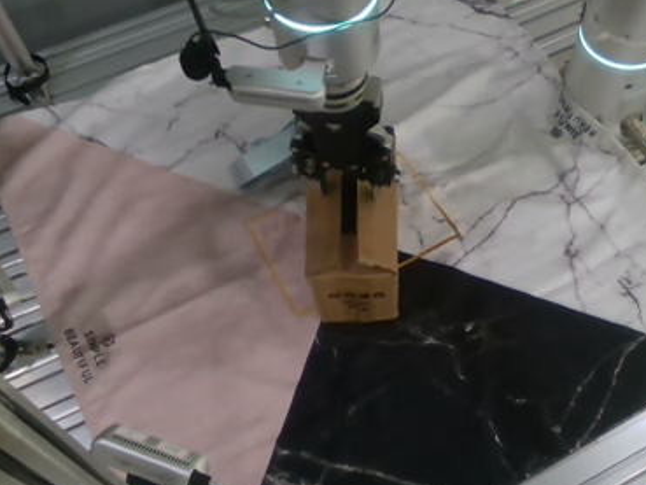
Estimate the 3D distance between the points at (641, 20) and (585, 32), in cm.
9.7
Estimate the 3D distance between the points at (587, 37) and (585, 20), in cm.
2.3
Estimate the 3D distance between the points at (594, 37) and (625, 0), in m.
0.086
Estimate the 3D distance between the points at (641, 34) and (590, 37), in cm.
7.5
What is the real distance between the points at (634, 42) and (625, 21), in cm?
3.7
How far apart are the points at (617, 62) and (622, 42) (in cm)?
3.6
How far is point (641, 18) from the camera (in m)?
1.004
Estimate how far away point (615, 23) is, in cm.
102.6
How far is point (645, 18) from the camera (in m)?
1.003
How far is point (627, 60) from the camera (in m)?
1.071
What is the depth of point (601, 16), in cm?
103.7
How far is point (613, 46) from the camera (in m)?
1.057
